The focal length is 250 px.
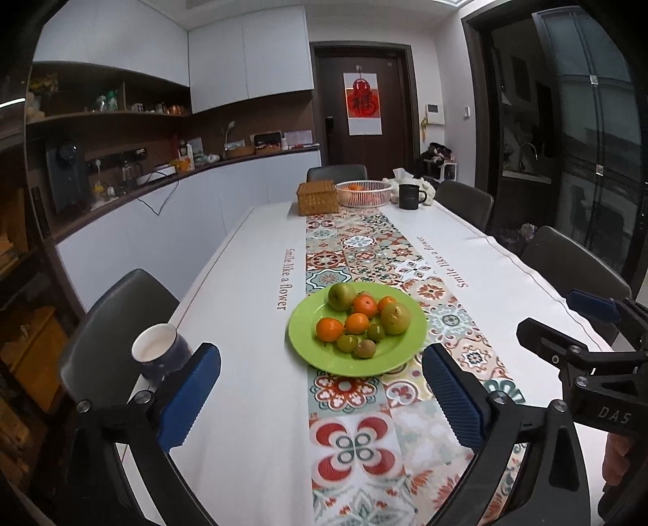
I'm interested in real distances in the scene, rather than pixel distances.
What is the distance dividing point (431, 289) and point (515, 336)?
7.76 inches

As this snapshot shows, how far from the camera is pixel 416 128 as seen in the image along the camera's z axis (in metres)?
1.925

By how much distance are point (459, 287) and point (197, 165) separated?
80.72 inches

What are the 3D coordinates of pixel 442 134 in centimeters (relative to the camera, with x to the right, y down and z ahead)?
(118.2, -137.1, 193.7)

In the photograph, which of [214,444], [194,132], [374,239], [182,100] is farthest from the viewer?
[194,132]

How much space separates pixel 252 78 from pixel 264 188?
950 mm

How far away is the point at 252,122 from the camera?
6.057 feet

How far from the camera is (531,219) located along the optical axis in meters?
1.764

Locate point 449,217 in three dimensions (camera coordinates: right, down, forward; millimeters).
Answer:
(487, -221, 841)

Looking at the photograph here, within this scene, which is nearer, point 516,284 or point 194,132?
point 516,284

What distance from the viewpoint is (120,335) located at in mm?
354

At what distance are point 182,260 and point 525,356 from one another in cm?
153.0

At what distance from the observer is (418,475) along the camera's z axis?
18.2cm

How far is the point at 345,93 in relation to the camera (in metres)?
1.903

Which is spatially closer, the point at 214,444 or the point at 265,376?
the point at 214,444

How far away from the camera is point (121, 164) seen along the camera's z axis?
42.54 inches

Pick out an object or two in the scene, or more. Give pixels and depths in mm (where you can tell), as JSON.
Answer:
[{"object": "white-lined blue mug", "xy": [160, 350]}, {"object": "wicker box", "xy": [318, 197], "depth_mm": 923}, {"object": "black mug", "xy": [410, 196], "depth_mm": 907}, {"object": "green plate", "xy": [312, 348], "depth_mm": 348}]

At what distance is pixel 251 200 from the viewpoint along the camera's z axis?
76.76 inches
